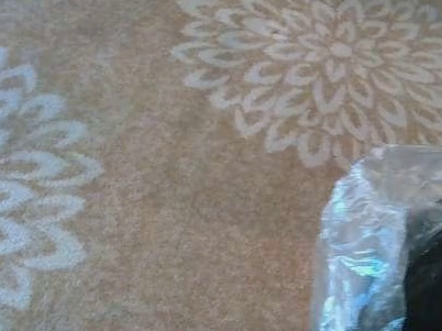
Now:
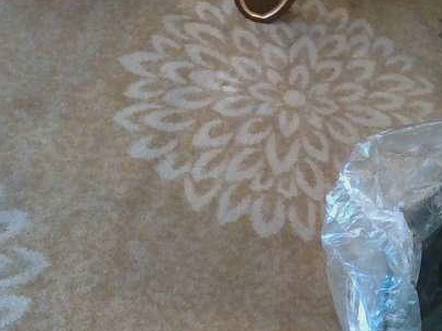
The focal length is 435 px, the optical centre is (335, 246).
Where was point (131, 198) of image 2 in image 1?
[183, 121]
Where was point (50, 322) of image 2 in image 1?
[102, 222]
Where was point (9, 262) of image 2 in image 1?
[67, 165]
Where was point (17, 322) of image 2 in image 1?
[71, 219]
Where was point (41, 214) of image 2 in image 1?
[98, 127]
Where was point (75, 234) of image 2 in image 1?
[129, 147]
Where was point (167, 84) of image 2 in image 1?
[221, 27]
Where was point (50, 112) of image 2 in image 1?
[111, 41]
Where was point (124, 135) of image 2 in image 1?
[179, 67]
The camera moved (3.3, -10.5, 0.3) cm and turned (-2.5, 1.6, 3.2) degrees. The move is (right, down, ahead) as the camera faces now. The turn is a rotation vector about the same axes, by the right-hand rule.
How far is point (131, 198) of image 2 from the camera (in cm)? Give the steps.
Match in image 1: (183, 121)
Lens distortion: small
Without the rotation = (183, 121) rotated by (2.5, -1.6, -3.2) degrees = (160, 108)
Shift in y = 108 - 198 = -90 px
Pixels from centre = 108 - 246 = -138 px
Depth = (focal length * move down - pixels from centre * move ahead) / shift = (435 * (-10.5) - (-138) * 0.3) / (-90) = (-4567.5 - (-41.4)) / (-90) = -4526.1 / (-90) = 50.3 cm
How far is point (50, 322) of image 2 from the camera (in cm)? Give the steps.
Match in image 1: (102, 222)
Lens distortion: small
Without the rotation = (102, 222) rotated by (2.5, -1.6, -3.2) degrees = (84, 216)
Shift in y = 216 - 322 = -106 px
Pixels from centre = 216 - 246 = -30 px
Depth = (focal length * move down - pixels from centre * move ahead) / shift = (435 * (-10.5) - (-30) * 0.3) / (-106) = (-4567.5 - (-9)) / (-106) = -4558.5 / (-106) = 43.0 cm
